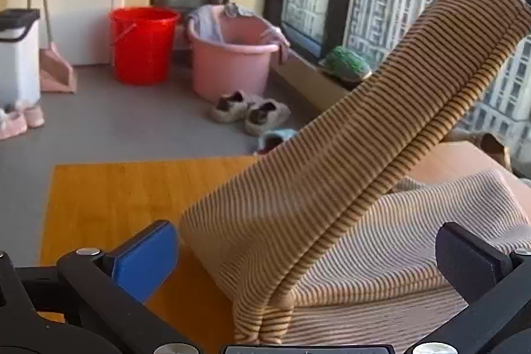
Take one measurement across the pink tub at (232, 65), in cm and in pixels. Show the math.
Actual size: about 37.8 cm
Edges: (192, 56), (278, 47)
Apparent size = sqrt((278 - 192)^2 + (56 - 47)^2) = 86 px
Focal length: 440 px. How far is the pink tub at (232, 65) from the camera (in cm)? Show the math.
Depth = focal length * actual size / apparent size = 440 * 37.8 / 86 = 193.4 cm
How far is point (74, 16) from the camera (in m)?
1.94
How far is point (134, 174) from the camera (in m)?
0.42
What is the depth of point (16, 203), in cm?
104.0
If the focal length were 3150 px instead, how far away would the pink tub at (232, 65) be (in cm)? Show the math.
Depth = focal length * actual size / apparent size = 3150 * 37.8 / 86 = 1384.5 cm
